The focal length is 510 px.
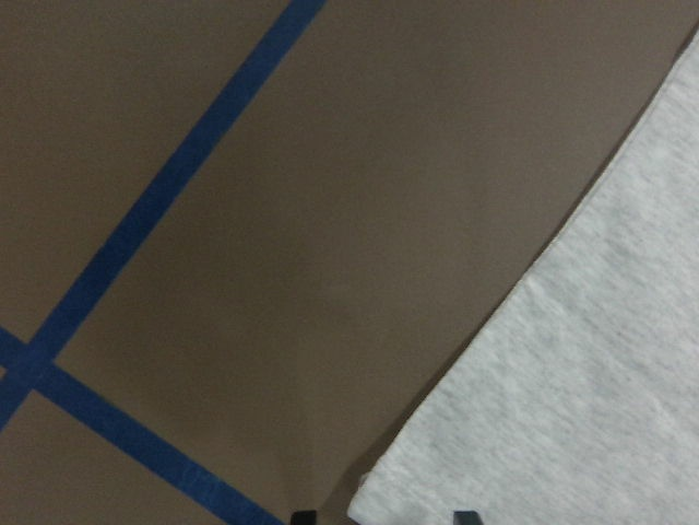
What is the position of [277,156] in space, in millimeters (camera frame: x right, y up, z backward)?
(-25, 37, -174)

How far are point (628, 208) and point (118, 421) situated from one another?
187 mm

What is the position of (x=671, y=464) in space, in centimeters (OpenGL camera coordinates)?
(11.0, -6.8, -17.2)

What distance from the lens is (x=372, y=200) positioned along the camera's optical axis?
17.5 centimetres

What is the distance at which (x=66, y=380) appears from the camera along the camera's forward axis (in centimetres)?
16.4

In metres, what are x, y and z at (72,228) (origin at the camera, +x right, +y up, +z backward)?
(-0.092, 0.012, -0.168)

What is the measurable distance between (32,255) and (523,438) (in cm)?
17.4

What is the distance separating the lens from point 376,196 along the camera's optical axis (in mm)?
175

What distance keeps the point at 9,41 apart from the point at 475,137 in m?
0.163

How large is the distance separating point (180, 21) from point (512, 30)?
11.8 centimetres

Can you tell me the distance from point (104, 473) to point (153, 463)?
0.016m

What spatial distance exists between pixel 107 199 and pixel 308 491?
117 mm

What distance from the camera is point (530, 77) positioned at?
182 millimetres

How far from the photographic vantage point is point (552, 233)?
17.8 cm

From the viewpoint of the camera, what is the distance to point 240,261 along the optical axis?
170mm

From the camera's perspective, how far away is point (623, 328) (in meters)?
0.175

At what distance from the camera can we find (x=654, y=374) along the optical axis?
17.5 cm

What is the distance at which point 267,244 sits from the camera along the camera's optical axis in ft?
0.562
